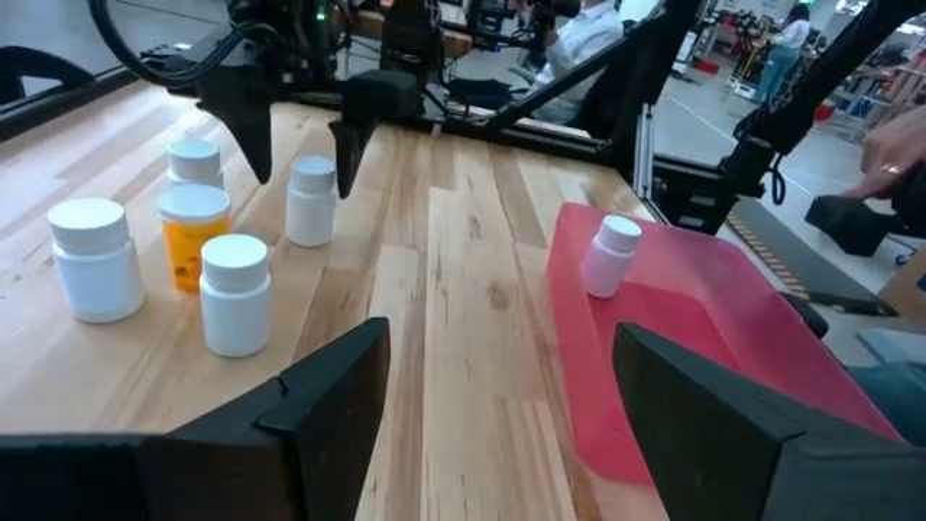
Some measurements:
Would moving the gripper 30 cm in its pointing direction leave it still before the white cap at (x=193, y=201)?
No.
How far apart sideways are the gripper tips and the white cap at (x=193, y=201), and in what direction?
Left: 19.6 cm.
